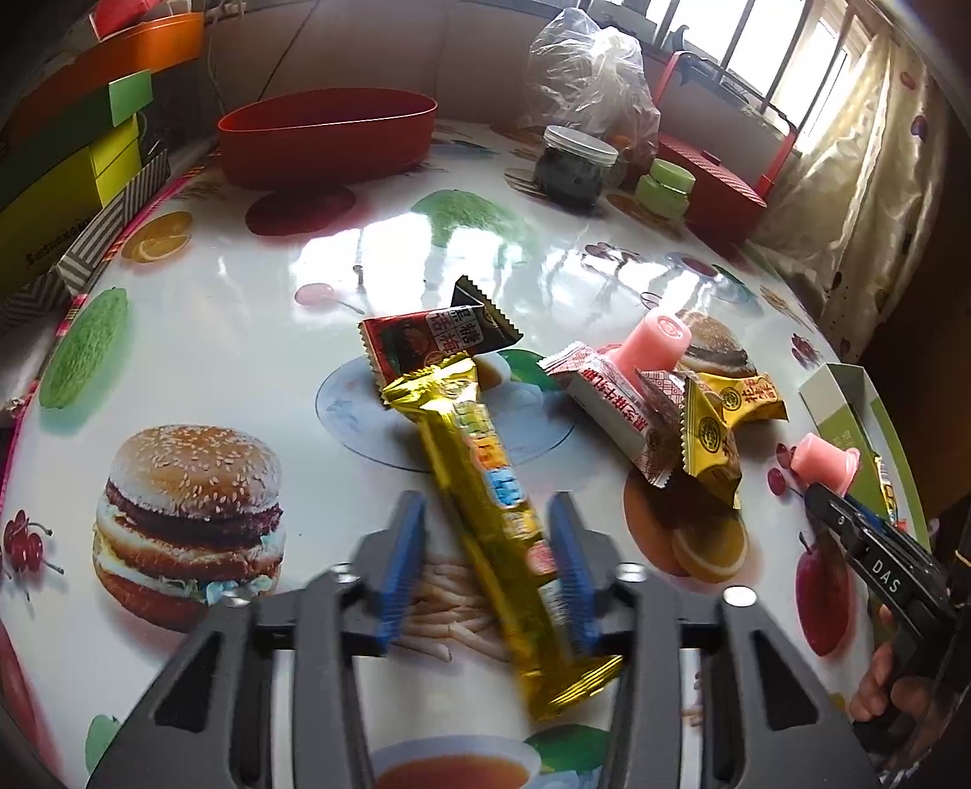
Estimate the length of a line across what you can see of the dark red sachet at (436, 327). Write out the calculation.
Physical span ≈ 5.7 cm
Opposite edges: (366, 351), (496, 308)
Span in pixels = sqrt((496 - 366)^2 + (351 - 308)^2) = 137 px
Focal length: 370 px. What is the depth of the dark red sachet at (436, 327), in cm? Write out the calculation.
Distance from the camera = focal length * physical span / span in pixels = 370 * 5.7 / 137 = 15.4 cm
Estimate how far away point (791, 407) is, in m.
0.216
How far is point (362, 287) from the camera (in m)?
0.183
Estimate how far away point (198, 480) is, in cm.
11.1
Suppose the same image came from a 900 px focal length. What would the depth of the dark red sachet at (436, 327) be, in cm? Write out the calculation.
Distance from the camera = focal length * physical span / span in pixels = 900 * 5.7 / 137 = 37.4 cm
